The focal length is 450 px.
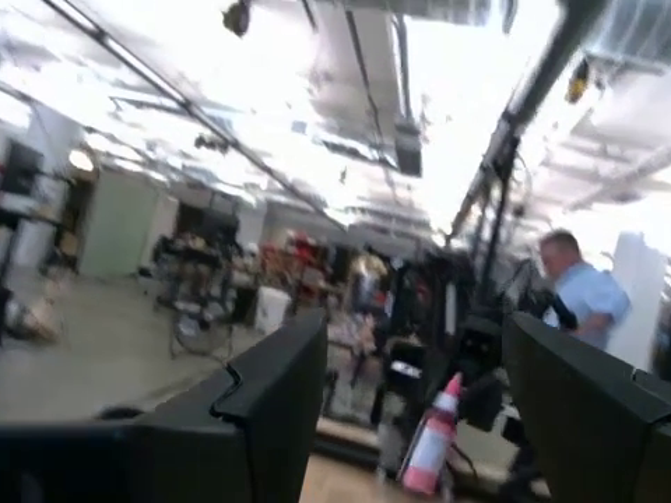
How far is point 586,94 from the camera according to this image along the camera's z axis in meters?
2.92

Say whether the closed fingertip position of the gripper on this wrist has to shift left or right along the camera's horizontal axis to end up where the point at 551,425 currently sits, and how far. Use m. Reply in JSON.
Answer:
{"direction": "right", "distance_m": 0.019}

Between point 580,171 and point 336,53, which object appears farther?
point 580,171

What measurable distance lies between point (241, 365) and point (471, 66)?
3491 mm

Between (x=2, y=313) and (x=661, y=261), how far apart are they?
4.85 metres

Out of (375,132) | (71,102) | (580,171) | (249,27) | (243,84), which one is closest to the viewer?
(249,27)

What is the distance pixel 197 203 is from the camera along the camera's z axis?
17.990ft

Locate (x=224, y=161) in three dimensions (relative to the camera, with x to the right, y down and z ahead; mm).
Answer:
(-1277, -1050, 5441)

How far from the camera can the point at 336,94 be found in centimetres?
421.7

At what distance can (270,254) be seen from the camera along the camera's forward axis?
5.29 metres

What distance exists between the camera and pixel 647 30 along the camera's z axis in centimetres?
185.3

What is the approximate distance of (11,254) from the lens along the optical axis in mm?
3546

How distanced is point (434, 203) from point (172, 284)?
3033 millimetres

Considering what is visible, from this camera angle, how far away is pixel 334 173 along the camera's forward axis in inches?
212.07

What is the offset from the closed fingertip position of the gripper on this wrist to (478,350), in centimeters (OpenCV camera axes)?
(14.8, 9.6, 41.2)

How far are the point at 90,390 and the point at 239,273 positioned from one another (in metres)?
2.43

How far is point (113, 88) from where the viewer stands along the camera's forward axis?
510.4 centimetres

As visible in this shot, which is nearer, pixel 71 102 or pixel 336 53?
pixel 336 53

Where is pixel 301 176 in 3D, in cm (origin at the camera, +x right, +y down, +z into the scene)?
(-38.6, -87.3, 537.4)

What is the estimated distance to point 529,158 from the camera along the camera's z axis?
4068mm

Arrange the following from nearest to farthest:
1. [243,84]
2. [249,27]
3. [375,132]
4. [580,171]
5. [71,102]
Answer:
[249,27] → [580,171] → [243,84] → [375,132] → [71,102]

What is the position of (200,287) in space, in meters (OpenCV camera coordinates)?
(-1.418, 0.380, 4.981)

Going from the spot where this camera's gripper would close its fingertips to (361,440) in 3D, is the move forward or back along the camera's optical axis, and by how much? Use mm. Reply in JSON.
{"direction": "forward", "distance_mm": 712}

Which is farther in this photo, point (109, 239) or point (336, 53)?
point (109, 239)

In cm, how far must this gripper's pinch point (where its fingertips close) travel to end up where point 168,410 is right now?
6.3

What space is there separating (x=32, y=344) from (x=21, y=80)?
3040 millimetres

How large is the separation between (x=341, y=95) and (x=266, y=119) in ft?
3.77
